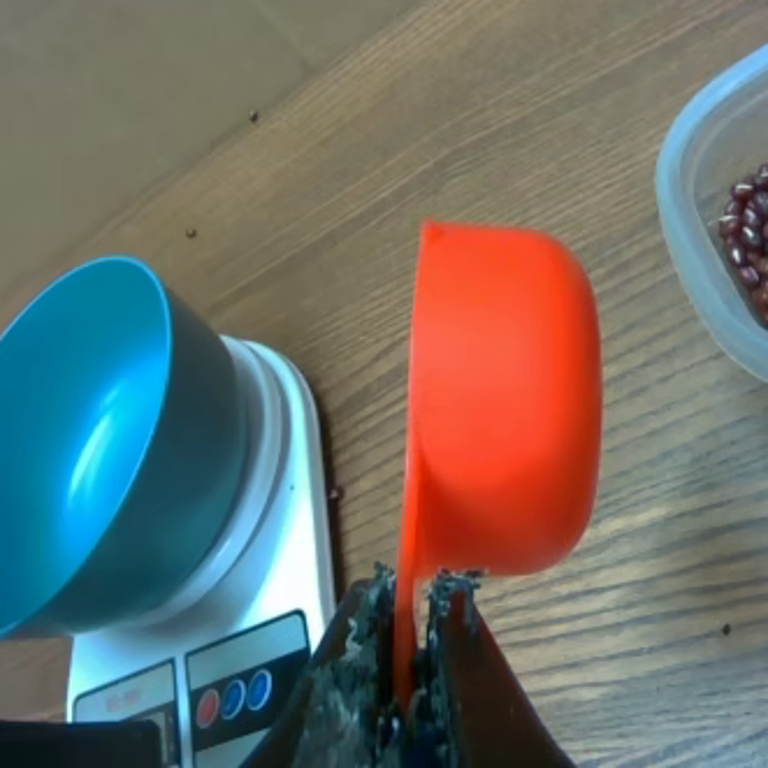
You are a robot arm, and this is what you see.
Query: how far to strafe and how far to raise or lower to aim at the orange scoop @ (504,365)
A: right 1cm; down 3cm
B: right 1cm; up 3cm
Result: B
Query: If the hand keeps moving straight where it points, how far until the fingertips are level with the white scale @ (193,667)?
A: 2cm
B: 3cm
C: 7cm
D: 16cm
Result: D
Query: Can you see if the white scale @ (193,667) is left of the fingertips?
A: Yes
B: No
Result: A
Query: Looking at this photo, what's the depth of the blue bowl @ (87,469)?
A: 20cm
B: 38cm
Result: B
Query: From where this photo was taken, how far away is the orange scoop @ (504,365)?
A: 6cm
B: 9cm
Result: B
